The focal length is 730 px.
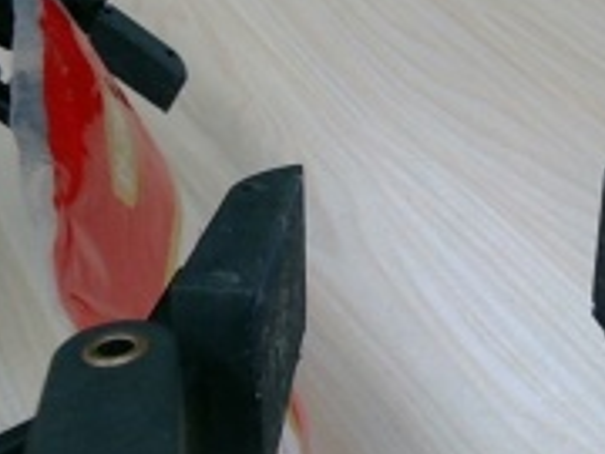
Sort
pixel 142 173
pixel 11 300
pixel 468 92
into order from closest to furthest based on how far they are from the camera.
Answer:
pixel 142 173 < pixel 11 300 < pixel 468 92

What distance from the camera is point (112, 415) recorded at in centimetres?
6.1

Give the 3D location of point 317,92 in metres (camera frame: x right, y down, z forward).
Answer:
(0.010, -0.080, 0.433)

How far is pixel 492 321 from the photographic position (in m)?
0.336

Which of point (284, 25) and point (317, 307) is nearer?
point (317, 307)

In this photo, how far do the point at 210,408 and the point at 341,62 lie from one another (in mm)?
391

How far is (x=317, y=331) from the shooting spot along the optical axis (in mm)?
344

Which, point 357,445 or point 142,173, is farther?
point 357,445

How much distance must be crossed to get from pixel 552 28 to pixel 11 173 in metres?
0.333

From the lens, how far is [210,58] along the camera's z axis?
1.505 ft

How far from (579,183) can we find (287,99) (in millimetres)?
174

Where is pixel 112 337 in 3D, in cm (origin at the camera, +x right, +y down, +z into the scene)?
(-1.7, 1.0, 7.1)

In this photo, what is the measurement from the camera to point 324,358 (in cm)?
33.6

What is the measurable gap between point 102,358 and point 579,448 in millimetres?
278

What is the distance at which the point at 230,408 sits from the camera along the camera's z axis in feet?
0.242

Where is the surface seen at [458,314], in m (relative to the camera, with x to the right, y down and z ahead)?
(0.074, 0.041, 0.341)

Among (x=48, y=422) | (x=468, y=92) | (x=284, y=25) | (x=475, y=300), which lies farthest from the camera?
(x=284, y=25)

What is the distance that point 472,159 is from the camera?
0.392 m

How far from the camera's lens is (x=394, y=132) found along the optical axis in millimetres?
409

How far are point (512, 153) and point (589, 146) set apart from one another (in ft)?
0.145

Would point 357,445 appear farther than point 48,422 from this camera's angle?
Yes

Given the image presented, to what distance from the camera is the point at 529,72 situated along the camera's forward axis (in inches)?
16.78

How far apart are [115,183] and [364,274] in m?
0.203
